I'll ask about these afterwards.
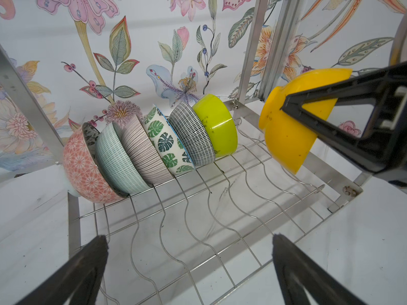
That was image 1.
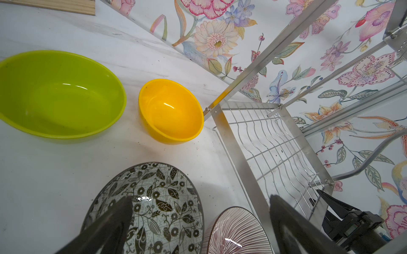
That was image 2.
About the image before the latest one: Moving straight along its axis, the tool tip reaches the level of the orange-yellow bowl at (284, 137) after 0.098 m.
